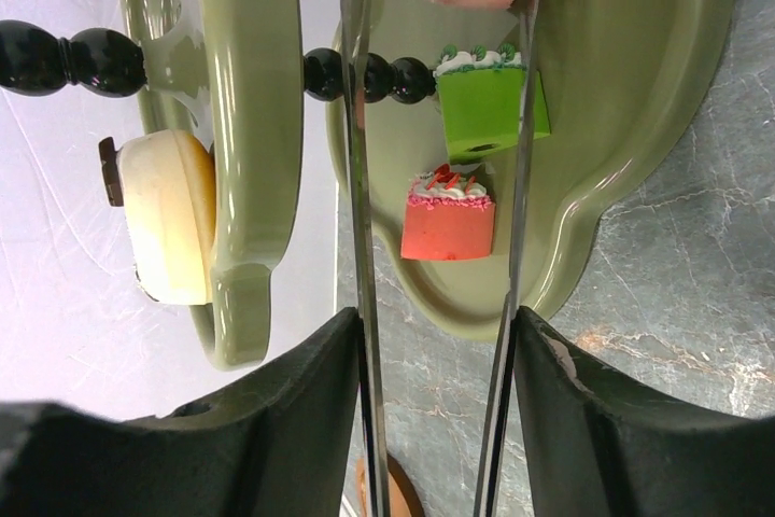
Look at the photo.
1. From fingertips to the pink cake slice at pixel (x=449, y=221), what's the distance? Tell me briefly.
Looks like 96 mm.
